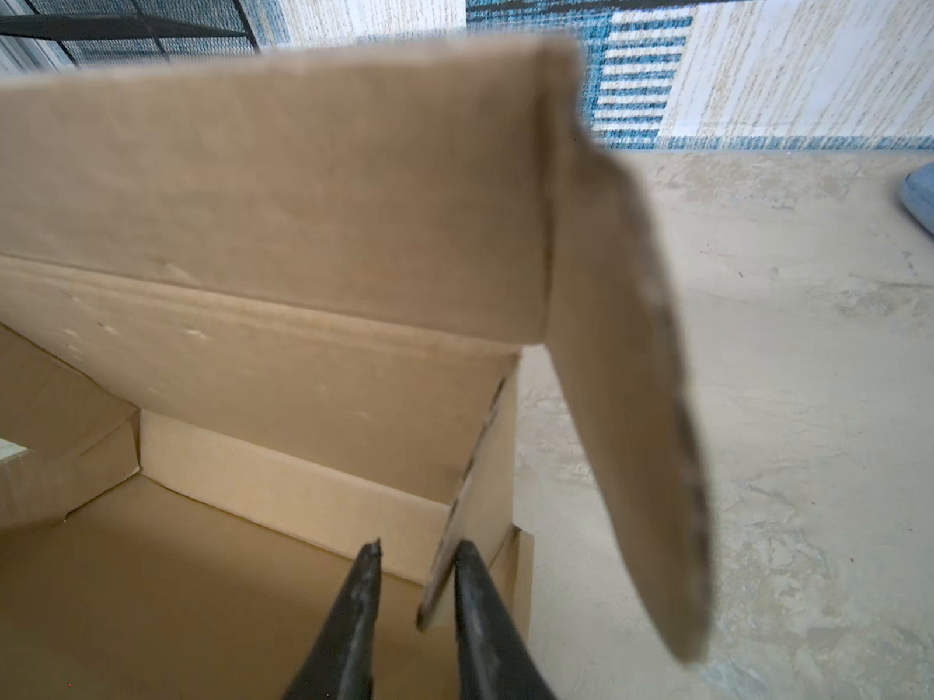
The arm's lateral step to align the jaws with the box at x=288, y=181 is 0.02 metres left.
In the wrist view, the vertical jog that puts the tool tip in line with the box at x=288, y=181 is 0.08 metres up.
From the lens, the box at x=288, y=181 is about 0.06 metres away.
